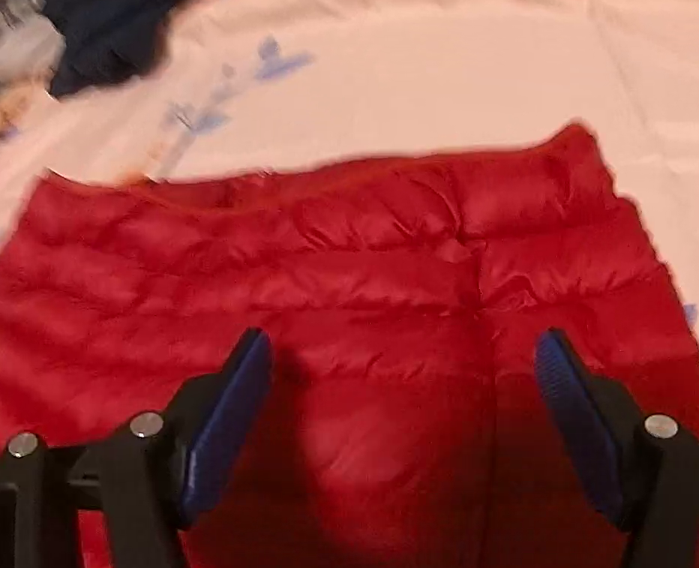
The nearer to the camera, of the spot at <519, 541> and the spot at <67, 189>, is the spot at <519, 541>.
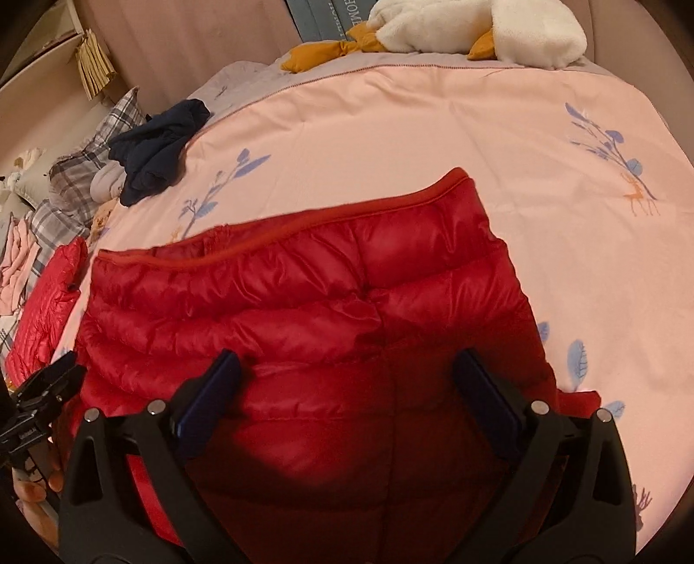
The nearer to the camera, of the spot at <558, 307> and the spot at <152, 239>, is the spot at <558, 307>.
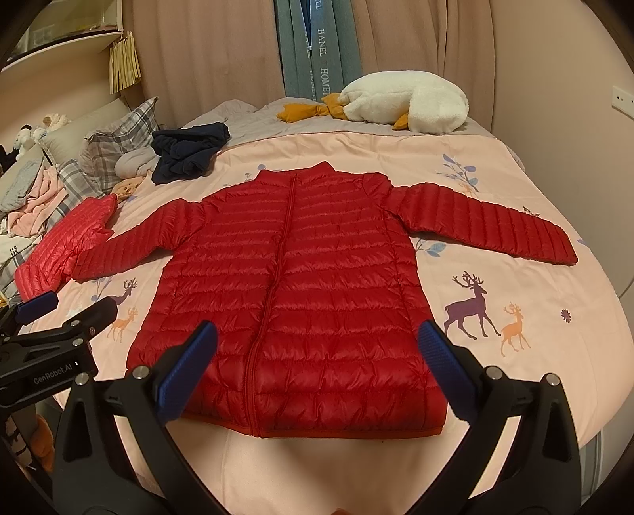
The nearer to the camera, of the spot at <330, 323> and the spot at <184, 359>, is the spot at <184, 359>.
